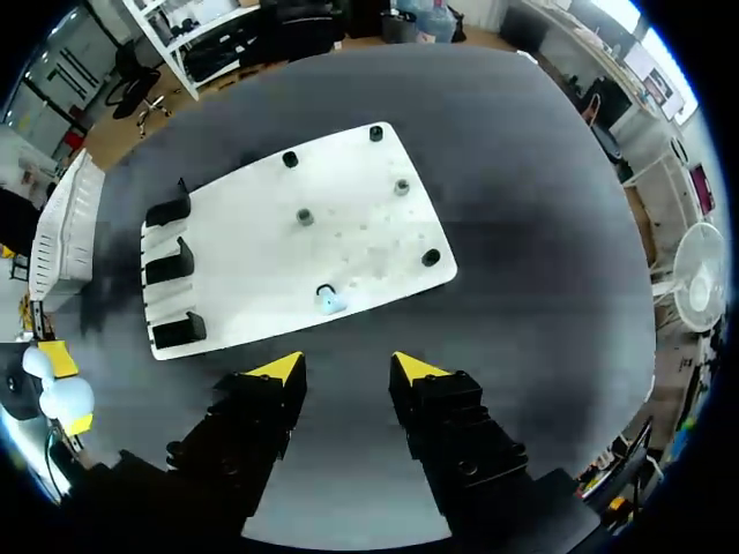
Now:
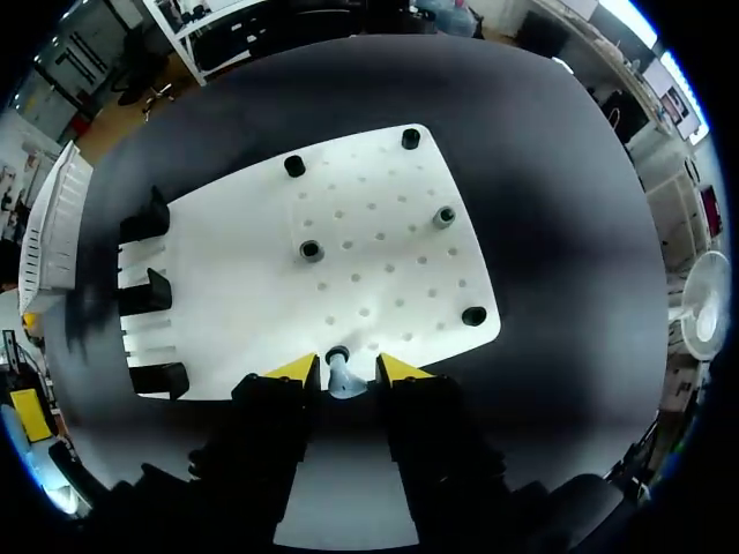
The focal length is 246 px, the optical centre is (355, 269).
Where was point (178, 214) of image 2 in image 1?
[197, 201]
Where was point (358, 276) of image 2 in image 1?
[340, 233]
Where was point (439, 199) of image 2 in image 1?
[399, 175]
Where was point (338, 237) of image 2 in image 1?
[324, 207]
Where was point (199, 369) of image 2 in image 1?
[216, 321]
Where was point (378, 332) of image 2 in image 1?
[356, 274]
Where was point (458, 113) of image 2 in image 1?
[418, 110]
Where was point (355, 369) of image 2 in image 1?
[339, 299]
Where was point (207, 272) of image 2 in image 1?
[224, 242]
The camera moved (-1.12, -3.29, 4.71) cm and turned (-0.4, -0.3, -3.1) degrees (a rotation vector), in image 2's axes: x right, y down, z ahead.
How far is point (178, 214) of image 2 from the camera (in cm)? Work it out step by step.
Same point in image 1: (197, 201)
Lens distortion: too large to triangulate
Estimated depth ≈ 15.5 cm
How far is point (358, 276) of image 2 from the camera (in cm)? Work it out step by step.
Same point in image 1: (340, 233)
Lens distortion: small
Corrected for the turn = (340, 233) rotated by (0.4, 0.3, 3.1) degrees = (343, 231)
Parallax in y = 231 − 276 = -45 px
Pixels from centre = 231 − 269 = -38 px
Depth = (focal length × move down − pixels from centre × move ahead) ÷ parallax = (246 × (-3.29) − (-38) × 4.71) ÷ (-45) = (-809.34 − (-178.98)) ÷ (-45) = -630.36 ÷ (-45) = 14.0 cm
